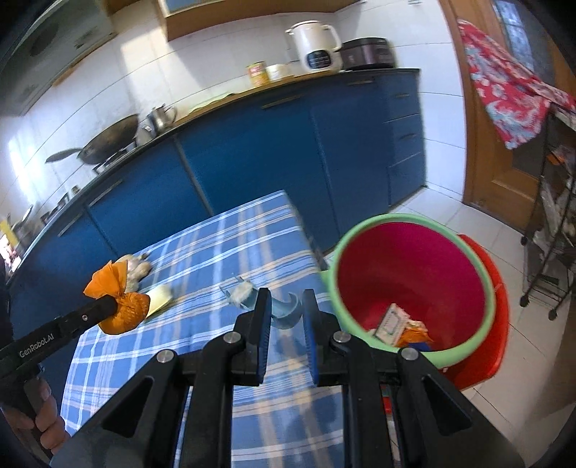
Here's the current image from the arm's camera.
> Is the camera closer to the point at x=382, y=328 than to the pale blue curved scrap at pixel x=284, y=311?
No.
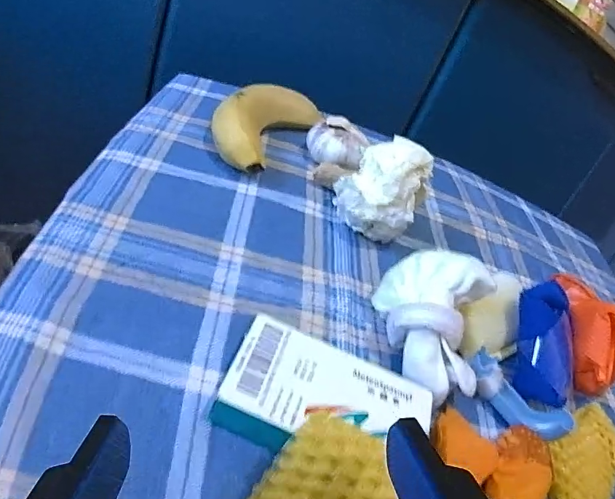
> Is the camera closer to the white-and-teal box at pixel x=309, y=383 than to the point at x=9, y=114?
Yes.
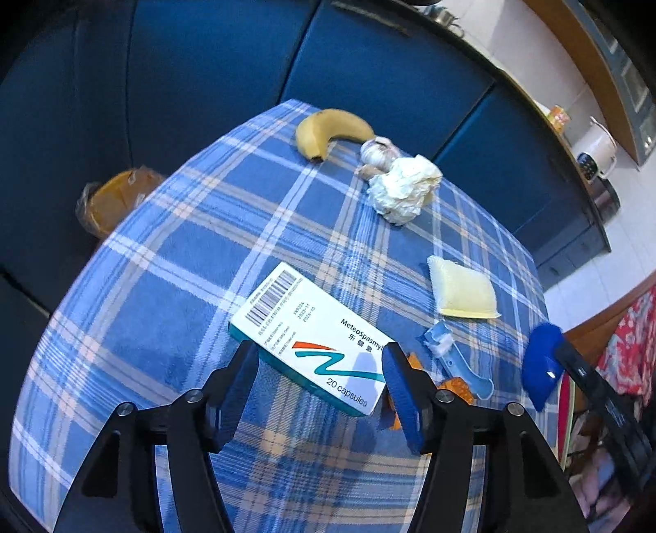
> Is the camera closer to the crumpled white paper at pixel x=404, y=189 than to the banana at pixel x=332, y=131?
Yes.
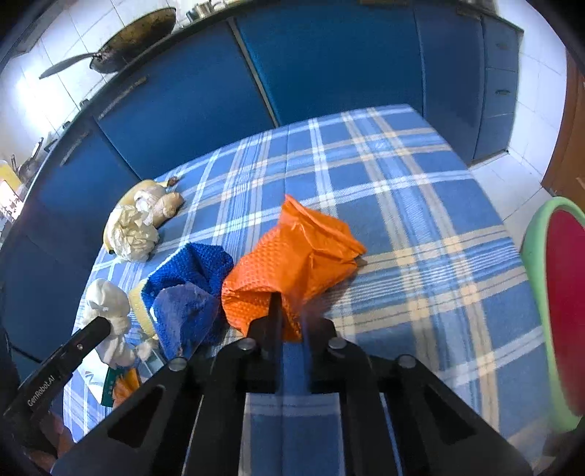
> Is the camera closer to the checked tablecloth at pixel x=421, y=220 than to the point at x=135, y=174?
Yes.
